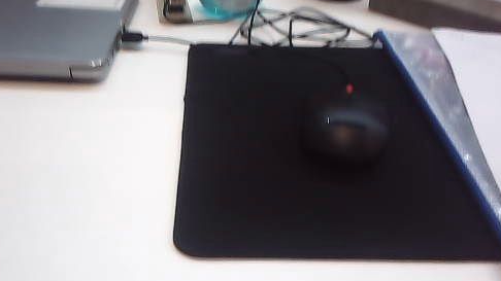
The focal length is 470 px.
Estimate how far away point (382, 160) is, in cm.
33.4
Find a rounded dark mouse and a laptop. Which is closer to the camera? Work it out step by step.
Rounded dark mouse: pixel (345, 125), depth ≈ 32.2 cm
Laptop: pixel (51, 29), depth ≈ 45.4 cm
Comparison: 32.2 < 45.4
Closer to the camera: rounded dark mouse
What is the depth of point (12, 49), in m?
0.413
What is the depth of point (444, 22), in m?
0.535
